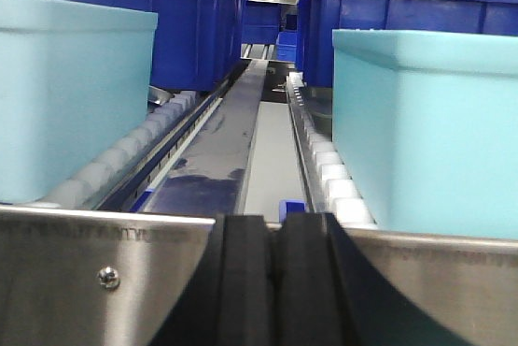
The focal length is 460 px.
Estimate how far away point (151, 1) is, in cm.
60.7
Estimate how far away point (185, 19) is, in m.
0.618
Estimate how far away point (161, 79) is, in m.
0.637
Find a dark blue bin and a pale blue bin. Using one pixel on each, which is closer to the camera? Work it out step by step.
Dark blue bin: pixel (395, 7), depth ≈ 65.0 cm
Pale blue bin: pixel (61, 67), depth ≈ 25.3 cm
Compare the depths: 25.3 < 65.0
Answer: pale blue bin
